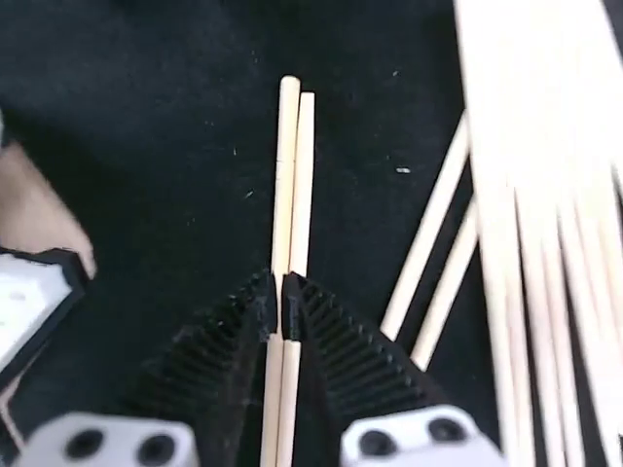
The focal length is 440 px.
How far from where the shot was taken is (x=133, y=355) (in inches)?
5.93

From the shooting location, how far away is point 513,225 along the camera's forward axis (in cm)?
14.3

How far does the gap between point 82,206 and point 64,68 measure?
0.041 metres

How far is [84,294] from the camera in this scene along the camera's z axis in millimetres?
146

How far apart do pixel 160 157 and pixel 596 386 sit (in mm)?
168

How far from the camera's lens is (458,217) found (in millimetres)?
144

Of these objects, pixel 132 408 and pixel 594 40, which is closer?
pixel 132 408

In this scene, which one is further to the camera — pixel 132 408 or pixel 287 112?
pixel 287 112

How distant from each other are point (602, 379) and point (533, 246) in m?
0.057

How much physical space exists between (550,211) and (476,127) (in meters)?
0.037

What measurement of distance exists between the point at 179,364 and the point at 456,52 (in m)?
0.115

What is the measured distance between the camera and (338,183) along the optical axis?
5.52 inches

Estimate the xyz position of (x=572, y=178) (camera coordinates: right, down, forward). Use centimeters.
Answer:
(8.5, -1.5, 14.1)

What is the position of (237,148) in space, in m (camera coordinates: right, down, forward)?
(-0.021, -0.024, 0.137)

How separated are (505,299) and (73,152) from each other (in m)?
0.146

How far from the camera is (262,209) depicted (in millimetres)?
141

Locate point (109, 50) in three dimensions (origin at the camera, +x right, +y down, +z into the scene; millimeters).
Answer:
(-57, -52, 130)

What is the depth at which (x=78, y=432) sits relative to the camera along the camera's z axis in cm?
7.3

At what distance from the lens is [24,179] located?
137 millimetres

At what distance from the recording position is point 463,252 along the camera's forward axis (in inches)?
5.68

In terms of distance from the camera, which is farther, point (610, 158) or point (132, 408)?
point (610, 158)
